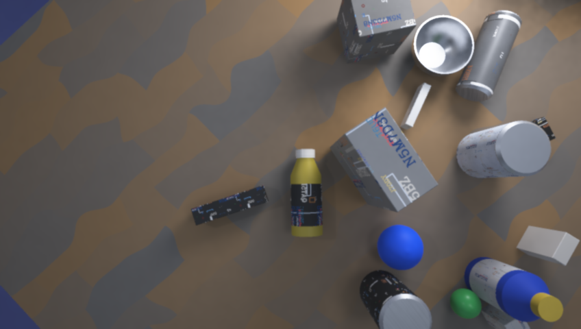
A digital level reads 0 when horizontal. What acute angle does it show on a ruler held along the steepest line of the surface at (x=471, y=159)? 90°
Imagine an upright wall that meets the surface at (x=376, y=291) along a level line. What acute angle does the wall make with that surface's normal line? 90°
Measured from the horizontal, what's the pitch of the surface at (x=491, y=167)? 90°
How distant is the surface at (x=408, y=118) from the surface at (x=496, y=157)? 0.134 m
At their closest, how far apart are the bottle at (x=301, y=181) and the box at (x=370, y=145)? 0.027 m
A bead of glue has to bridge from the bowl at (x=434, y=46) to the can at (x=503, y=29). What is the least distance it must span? 0.006 m
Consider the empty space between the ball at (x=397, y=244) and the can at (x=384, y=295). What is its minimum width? 0.012 m
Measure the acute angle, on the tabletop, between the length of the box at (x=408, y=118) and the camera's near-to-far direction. 24°
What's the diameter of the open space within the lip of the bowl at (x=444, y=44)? 0.088 m
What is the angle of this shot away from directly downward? 3°
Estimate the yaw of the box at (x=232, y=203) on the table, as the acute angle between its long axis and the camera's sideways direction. 18°
